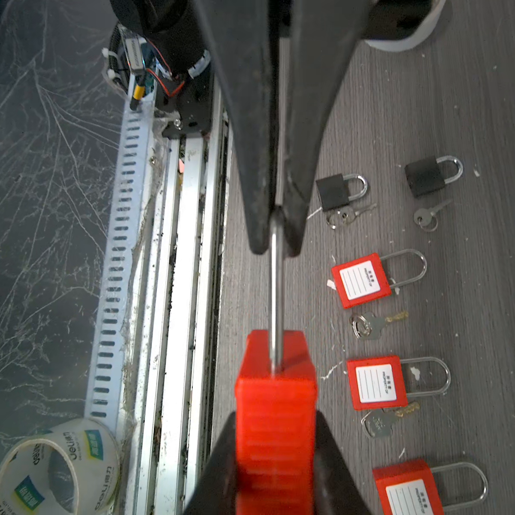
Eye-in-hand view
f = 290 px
Should a person facing the camera turn left to look at the tape roll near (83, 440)?
Answer: no
A bar sliding in from the left side of the image would reach which one last, the tape roll or the silver key near (340, 217)?
Answer: the silver key
